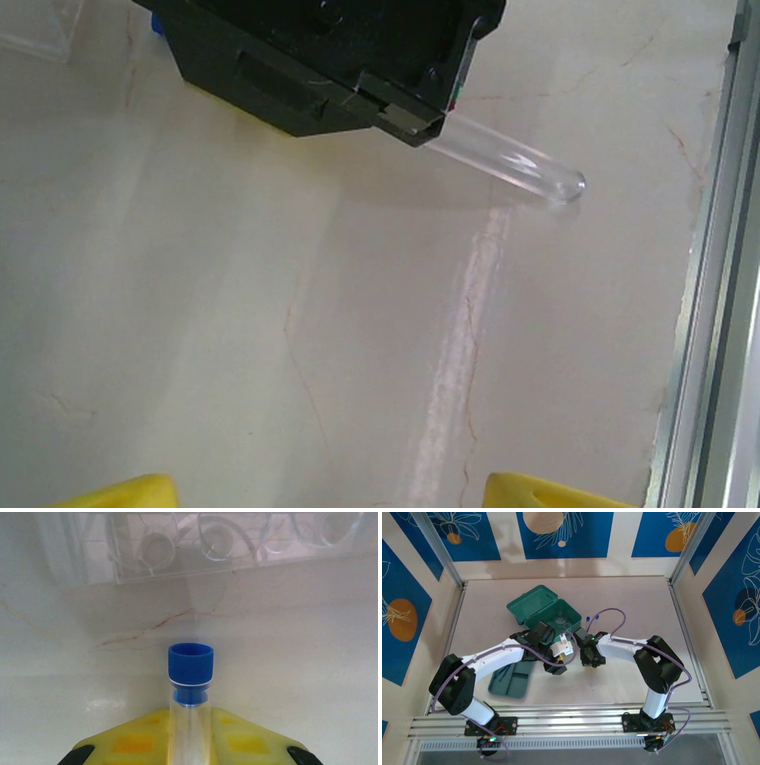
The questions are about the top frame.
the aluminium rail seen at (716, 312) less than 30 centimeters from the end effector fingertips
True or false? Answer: true
